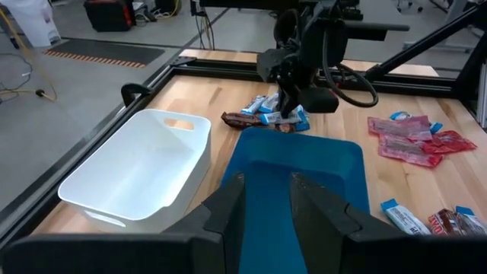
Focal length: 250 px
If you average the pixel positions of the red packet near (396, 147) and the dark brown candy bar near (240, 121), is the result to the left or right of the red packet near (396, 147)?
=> left
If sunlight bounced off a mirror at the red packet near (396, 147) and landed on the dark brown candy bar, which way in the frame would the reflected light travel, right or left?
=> left
